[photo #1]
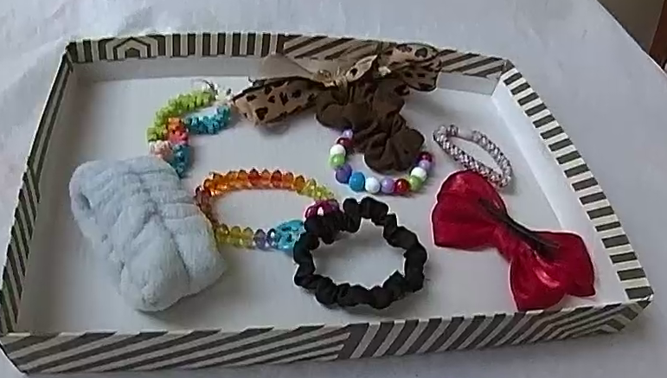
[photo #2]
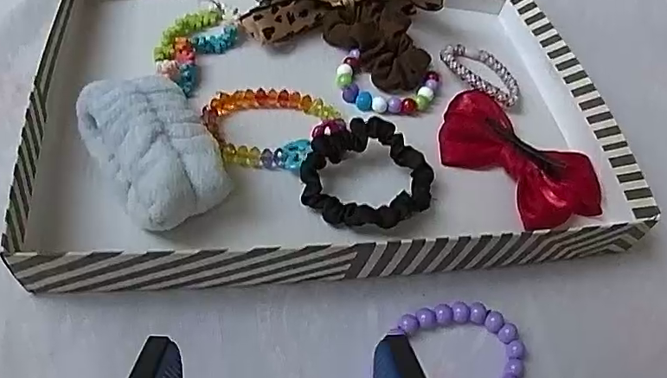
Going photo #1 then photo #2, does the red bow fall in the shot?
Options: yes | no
no
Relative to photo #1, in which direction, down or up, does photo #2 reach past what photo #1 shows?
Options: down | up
down
